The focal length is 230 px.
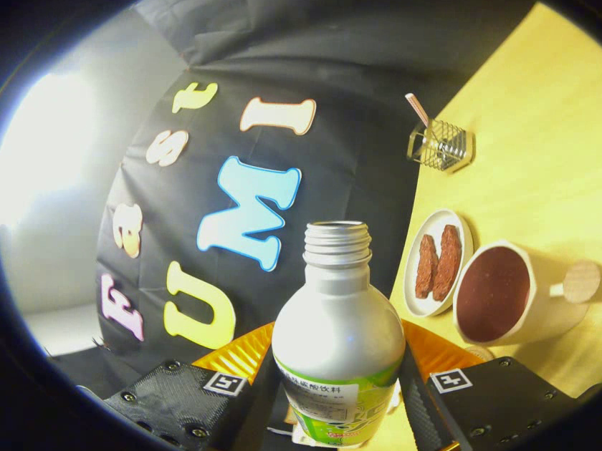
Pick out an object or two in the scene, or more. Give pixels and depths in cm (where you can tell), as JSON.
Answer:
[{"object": "cup", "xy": [504, 293]}, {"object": "yellow wooden bench", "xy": [562, 161]}, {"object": "bottle", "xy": [336, 326], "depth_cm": 8.8}, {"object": "small white plate", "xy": [440, 222]}, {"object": "round wooden disc", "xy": [581, 280]}, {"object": "wire holder", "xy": [441, 147]}]

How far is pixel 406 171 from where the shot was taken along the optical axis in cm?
63.6

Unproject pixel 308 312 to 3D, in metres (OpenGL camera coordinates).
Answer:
(0.002, -0.043, -0.095)

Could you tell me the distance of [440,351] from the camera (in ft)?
0.27

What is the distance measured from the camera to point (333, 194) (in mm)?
657

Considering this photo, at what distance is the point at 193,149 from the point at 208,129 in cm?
9.7

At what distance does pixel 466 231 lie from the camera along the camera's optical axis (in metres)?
0.27

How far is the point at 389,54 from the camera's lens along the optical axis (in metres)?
0.55

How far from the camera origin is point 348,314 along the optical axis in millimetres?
90

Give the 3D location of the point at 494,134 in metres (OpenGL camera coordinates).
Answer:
(0.302, 0.175, -0.254)

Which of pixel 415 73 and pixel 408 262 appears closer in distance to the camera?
pixel 408 262

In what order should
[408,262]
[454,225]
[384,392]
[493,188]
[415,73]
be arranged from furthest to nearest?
[415,73] > [408,262] > [454,225] > [493,188] > [384,392]

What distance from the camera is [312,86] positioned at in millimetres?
720

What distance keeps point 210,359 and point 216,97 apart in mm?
999

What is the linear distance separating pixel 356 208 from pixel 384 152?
0.22 m

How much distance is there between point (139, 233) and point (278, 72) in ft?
2.88

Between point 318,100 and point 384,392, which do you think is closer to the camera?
point 384,392

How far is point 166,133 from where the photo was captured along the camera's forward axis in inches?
30.94
